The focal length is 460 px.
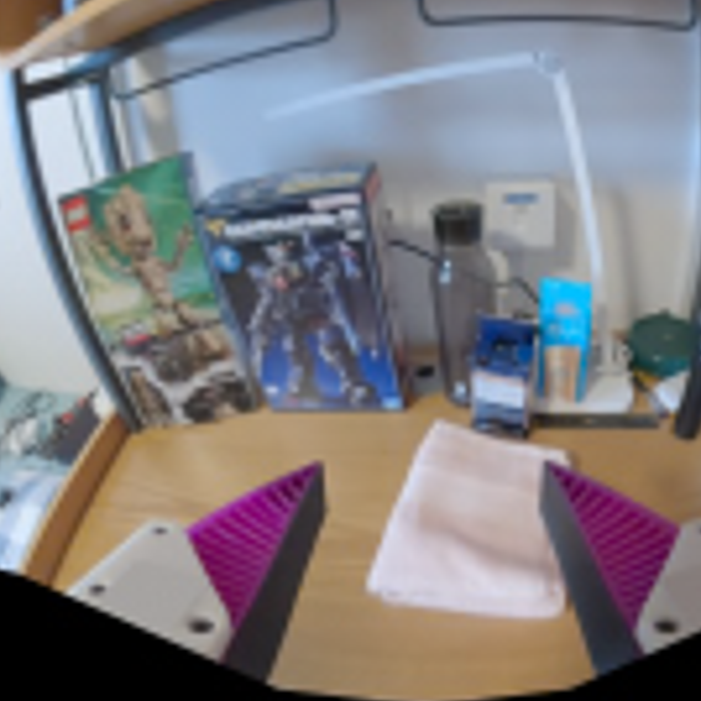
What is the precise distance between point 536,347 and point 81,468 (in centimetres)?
63.3

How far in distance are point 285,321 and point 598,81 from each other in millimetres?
499

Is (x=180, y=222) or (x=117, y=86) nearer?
(x=180, y=222)

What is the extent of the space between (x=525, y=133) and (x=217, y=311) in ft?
1.516

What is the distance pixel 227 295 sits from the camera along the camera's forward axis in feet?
1.735

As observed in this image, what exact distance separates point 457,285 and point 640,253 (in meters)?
0.323

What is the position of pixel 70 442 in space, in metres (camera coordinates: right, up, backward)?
(-0.637, -0.224, -0.867)

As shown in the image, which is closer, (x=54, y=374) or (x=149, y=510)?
(x=149, y=510)

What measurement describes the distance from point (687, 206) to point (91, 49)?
0.838 meters

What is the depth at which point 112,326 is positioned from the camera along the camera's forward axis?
0.576 m

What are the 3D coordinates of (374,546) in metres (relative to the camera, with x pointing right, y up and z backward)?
(0.018, -0.204, -0.445)

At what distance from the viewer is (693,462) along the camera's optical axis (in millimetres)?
402

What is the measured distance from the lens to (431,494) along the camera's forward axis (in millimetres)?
419

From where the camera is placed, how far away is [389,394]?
1.910 ft

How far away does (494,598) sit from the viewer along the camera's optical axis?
32.5cm

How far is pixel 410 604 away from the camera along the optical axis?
37.8 centimetres

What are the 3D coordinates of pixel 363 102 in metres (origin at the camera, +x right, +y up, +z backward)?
(0.008, 0.319, -0.532)

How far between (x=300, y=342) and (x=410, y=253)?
0.700ft

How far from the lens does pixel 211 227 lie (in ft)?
1.546

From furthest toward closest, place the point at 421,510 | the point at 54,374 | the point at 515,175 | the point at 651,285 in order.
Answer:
1. the point at 54,374
2. the point at 651,285
3. the point at 515,175
4. the point at 421,510

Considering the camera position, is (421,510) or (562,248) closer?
(421,510)

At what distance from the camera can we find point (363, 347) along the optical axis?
0.540 meters

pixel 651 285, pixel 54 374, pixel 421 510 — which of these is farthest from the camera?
pixel 54 374
